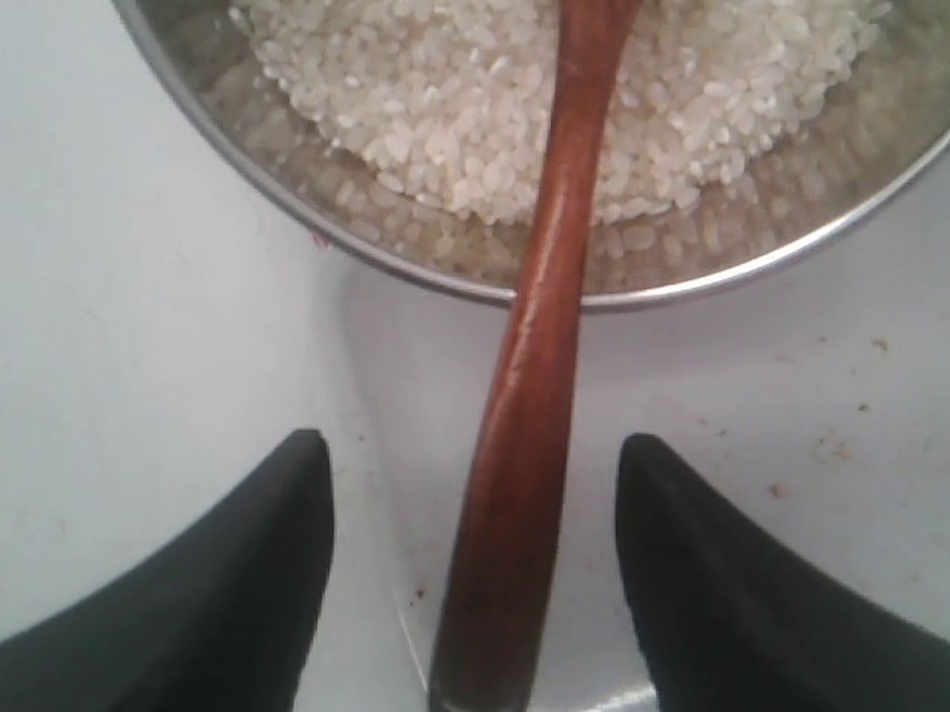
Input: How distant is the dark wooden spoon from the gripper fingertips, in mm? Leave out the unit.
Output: 21
